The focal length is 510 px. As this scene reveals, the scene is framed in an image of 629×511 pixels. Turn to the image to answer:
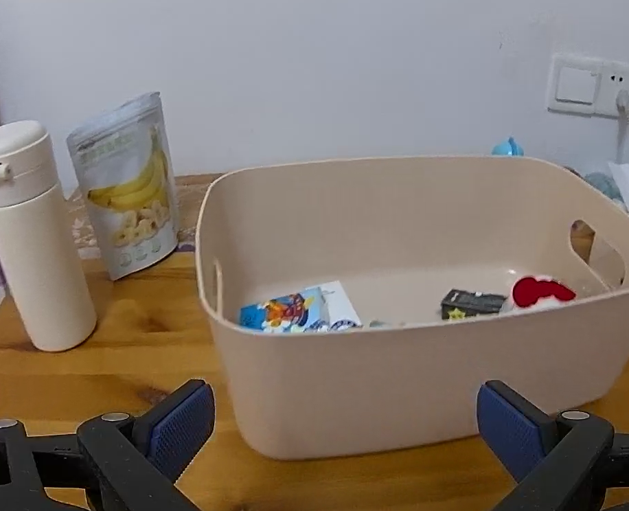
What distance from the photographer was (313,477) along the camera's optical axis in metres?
0.284

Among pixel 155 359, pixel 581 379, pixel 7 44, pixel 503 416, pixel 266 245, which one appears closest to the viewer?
pixel 503 416

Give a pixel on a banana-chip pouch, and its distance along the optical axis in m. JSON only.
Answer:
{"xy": [128, 191], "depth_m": 0.443}

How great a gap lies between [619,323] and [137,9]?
591mm

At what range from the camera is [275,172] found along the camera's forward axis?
38.4 cm

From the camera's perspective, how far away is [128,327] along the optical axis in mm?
401

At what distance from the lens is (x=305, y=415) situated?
0.841ft

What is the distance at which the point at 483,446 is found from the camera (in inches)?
11.69

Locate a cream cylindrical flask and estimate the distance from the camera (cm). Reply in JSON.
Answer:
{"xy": [28, 242], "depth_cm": 32.1}

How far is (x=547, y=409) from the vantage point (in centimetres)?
29.6

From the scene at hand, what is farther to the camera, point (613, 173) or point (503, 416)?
point (613, 173)

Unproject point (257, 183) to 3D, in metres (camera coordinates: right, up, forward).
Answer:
(-0.043, 0.054, 0.383)

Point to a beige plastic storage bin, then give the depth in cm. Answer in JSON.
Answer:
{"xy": [416, 365], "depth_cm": 23.9}

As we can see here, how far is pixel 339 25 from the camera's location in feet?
1.918

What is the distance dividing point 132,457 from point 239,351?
5.97 inches

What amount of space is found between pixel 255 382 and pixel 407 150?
50.7 centimetres

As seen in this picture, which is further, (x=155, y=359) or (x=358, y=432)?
(x=155, y=359)

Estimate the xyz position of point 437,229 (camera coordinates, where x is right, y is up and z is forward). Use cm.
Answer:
(10.4, 2.3, 42.9)

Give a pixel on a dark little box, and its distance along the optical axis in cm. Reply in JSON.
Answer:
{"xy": [470, 301], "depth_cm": 37.9}

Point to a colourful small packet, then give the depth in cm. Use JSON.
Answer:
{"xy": [279, 312], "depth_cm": 36.7}

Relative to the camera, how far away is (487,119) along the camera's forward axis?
26.22 inches

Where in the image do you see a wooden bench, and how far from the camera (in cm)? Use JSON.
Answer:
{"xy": [25, 365], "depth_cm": 36.0}

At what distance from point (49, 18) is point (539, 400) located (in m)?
0.658
